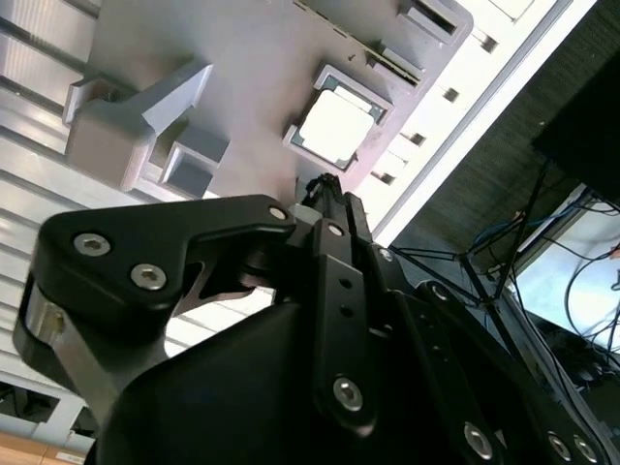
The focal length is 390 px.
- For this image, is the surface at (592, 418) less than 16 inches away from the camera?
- no
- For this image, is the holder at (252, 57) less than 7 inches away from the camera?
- no
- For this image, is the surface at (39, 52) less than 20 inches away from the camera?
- yes
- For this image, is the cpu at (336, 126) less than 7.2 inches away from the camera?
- no
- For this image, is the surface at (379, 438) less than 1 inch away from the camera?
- no
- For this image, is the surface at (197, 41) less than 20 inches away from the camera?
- yes
